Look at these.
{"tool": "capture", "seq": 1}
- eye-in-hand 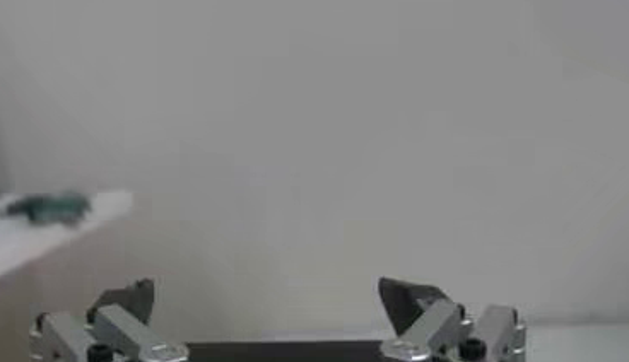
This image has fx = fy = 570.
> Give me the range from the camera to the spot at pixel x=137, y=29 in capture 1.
Looking through the camera, the spot at pixel x=137, y=29 in capture 1 is about 65.0 cm away.
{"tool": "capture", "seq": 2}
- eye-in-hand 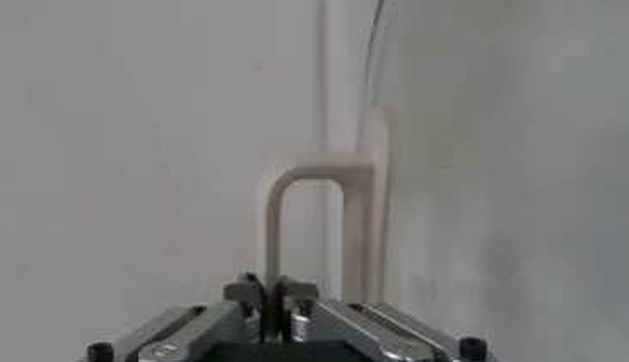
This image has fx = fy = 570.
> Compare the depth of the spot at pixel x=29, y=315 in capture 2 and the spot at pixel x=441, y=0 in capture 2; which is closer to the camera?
In the comparison between the spot at pixel x=29, y=315 in capture 2 and the spot at pixel x=441, y=0 in capture 2, the closer to the camera is the spot at pixel x=441, y=0 in capture 2.
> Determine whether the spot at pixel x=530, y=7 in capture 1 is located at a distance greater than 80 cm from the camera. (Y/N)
N.
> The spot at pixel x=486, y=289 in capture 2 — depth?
The camera is separated from the spot at pixel x=486, y=289 in capture 2 by 27.9 cm.
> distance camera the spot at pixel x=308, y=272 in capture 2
The camera is separated from the spot at pixel x=308, y=272 in capture 2 by 67.6 cm.
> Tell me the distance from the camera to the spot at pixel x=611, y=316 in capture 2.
The photo places the spot at pixel x=611, y=316 in capture 2 at a depth of 19.9 cm.
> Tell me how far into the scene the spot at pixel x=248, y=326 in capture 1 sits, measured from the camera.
The depth of the spot at pixel x=248, y=326 in capture 1 is 69.3 cm.
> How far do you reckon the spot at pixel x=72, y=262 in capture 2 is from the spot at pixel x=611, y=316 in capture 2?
From the spot at pixel x=72, y=262 in capture 2 to the spot at pixel x=611, y=316 in capture 2 it is 56.9 cm.
